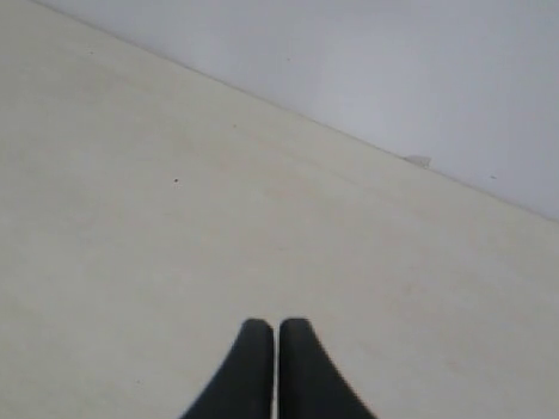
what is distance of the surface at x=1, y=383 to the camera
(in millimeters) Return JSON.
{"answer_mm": 285}
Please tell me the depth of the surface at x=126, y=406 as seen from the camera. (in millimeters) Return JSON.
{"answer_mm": 283}
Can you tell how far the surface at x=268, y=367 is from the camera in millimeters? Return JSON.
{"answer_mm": 95}
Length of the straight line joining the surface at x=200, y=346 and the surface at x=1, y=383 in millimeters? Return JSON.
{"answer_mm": 95}
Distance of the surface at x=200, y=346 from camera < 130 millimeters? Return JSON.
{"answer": false}
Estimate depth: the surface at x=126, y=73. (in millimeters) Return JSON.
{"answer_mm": 520}
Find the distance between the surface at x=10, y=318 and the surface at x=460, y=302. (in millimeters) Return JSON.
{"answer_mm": 254}
